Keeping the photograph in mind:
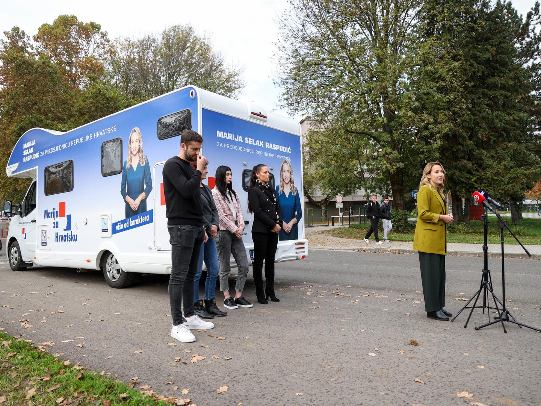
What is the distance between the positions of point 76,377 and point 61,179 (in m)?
6.46

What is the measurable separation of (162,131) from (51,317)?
10.2ft

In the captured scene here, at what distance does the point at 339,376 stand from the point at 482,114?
22329 mm

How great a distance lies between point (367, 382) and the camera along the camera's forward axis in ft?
11.2

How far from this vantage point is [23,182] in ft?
87.9

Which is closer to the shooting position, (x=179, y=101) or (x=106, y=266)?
(x=179, y=101)

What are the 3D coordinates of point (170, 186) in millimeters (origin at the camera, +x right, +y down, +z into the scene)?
(-1091, -177, 4592)

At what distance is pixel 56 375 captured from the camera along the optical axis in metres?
3.60

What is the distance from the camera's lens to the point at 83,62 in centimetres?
2804

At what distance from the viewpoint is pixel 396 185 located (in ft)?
76.3

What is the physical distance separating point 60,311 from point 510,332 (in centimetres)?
593

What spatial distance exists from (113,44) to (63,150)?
919 inches

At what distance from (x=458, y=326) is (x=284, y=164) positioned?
13.5 feet

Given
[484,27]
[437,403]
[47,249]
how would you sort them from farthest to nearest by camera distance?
[484,27] > [47,249] > [437,403]

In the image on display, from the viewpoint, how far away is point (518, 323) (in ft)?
15.8

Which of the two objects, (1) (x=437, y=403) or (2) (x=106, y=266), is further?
(2) (x=106, y=266)

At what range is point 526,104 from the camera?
25887 mm

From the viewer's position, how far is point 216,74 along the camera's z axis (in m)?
28.8

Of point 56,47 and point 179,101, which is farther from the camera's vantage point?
point 56,47

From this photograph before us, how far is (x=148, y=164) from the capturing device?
22.5 feet

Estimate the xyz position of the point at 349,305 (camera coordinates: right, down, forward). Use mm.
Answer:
(1190, 1541, 6353)

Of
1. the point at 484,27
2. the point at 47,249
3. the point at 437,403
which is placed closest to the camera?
the point at 437,403

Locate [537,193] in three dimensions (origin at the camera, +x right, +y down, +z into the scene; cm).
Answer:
(3901, -146, 6122)
